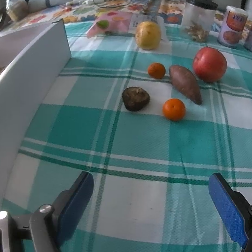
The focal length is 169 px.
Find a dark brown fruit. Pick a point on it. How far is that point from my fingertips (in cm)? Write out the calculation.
Where the fingertips would meet: pixel (149, 172), depth ≈ 13.1 cm
Dark brown fruit: pixel (136, 98), depth ≈ 24.2 cm
Forward = object depth - fingertip depth = 24.2 - 13.1 = 11.1 cm
Right of the fingertips ≈ -2.0 cm
Down from the fingertips ≈ -7.9 cm
Total distance = sqrt(forward^2 + right^2 + down^2) = sqrt(11.1^2 + (-2.0)^2 + (-7.9)^2) = 13.8 cm
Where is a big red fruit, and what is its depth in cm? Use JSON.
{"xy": [209, 64], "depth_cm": 26.3}
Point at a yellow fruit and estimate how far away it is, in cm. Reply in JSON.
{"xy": [148, 35], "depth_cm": 31.6}
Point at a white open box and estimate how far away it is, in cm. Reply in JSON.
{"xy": [16, 79], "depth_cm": 18.6}
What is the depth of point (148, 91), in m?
0.28
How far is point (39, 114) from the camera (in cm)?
24.2
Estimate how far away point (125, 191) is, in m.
0.19
